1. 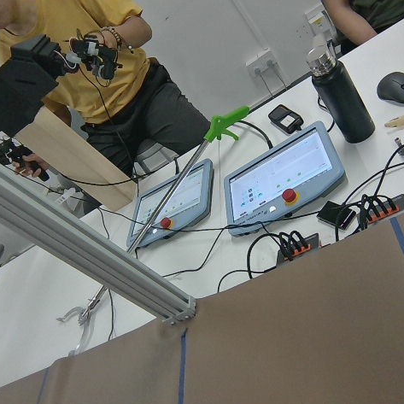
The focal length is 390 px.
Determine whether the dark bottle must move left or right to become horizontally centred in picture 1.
left

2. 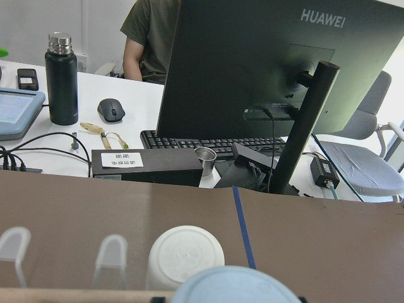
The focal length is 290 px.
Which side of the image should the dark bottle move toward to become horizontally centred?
right

